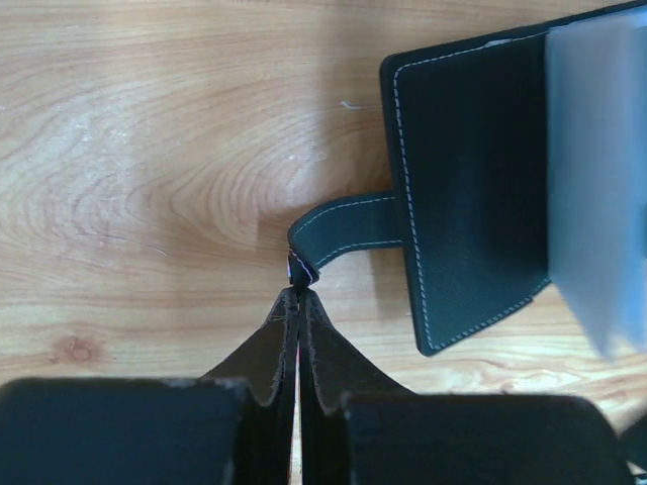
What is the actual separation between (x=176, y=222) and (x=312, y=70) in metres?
0.067

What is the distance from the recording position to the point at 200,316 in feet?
0.510

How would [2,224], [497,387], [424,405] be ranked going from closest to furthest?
[424,405] < [2,224] < [497,387]

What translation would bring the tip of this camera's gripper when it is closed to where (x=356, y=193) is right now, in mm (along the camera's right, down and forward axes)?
(21, -37, 10)

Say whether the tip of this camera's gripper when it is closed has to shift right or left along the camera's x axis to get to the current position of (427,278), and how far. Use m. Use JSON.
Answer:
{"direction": "right", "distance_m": 0.044}

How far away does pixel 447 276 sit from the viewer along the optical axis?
153 millimetres

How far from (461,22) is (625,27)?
4.9 cm

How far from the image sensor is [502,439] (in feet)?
0.102

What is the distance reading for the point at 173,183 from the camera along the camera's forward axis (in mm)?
140

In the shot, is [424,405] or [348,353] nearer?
[424,405]

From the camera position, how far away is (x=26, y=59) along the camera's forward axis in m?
0.119

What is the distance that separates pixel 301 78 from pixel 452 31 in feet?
0.184

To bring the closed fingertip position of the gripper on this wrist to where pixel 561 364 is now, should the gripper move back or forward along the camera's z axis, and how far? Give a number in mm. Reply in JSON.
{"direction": "forward", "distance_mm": 66}

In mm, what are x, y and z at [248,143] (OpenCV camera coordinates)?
(-25, -32, 143)

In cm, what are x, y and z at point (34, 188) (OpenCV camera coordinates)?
(-8.8, -1.7, 12.9)

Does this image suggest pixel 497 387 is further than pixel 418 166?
Yes

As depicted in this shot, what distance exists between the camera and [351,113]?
151mm

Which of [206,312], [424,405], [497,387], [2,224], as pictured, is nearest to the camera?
[424,405]

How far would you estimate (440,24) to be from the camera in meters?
0.151

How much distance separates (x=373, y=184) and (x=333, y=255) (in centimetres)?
3.0

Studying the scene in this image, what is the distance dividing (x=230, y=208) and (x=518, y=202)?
10.0 centimetres

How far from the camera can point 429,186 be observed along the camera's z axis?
143 millimetres

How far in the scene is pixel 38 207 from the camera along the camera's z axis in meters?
0.130

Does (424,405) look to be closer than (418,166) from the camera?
Yes

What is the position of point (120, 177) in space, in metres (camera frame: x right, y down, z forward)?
(-0.064, -0.021, 0.135)

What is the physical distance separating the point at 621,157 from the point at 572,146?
0.047ft

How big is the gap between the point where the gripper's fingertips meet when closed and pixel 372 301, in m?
0.038
